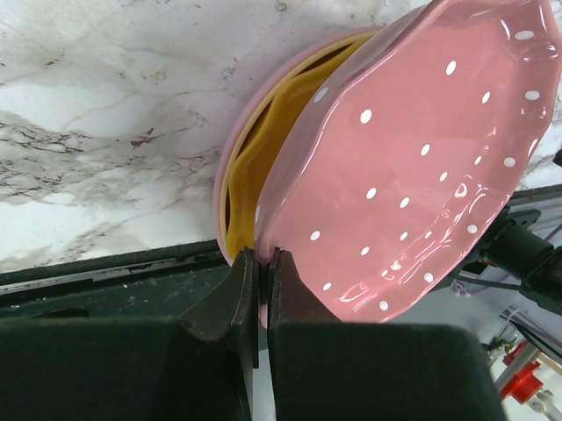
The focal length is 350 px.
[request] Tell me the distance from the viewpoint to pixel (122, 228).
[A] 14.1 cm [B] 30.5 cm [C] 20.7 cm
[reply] C
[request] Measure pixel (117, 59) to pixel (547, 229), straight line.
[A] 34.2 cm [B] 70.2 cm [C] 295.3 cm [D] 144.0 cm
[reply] B
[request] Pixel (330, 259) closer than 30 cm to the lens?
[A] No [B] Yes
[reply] B
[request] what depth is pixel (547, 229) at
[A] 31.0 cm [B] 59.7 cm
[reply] B
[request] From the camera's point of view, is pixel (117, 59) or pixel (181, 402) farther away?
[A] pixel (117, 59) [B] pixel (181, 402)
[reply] A
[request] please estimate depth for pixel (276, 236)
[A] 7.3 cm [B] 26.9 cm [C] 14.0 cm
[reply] C
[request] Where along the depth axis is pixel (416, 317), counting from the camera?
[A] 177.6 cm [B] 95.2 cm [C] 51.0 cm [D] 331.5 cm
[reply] C
